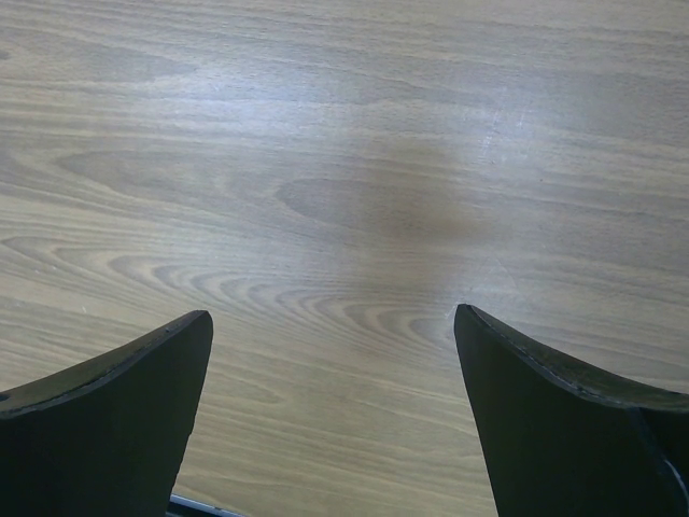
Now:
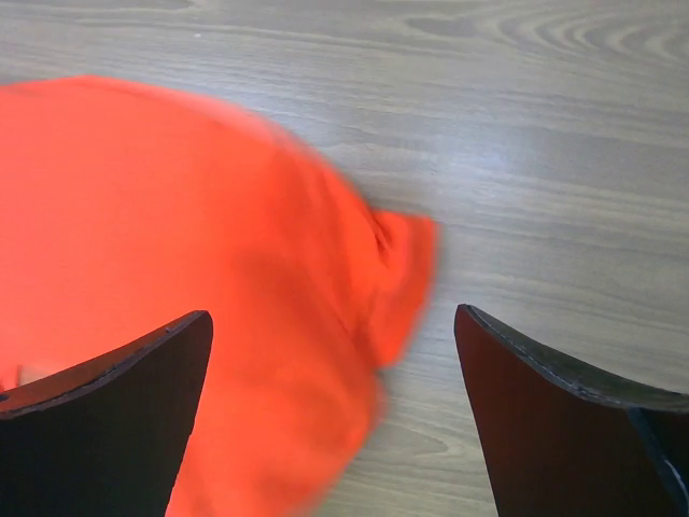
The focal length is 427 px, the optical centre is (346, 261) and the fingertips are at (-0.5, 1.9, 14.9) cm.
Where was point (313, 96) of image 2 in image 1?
[349, 42]
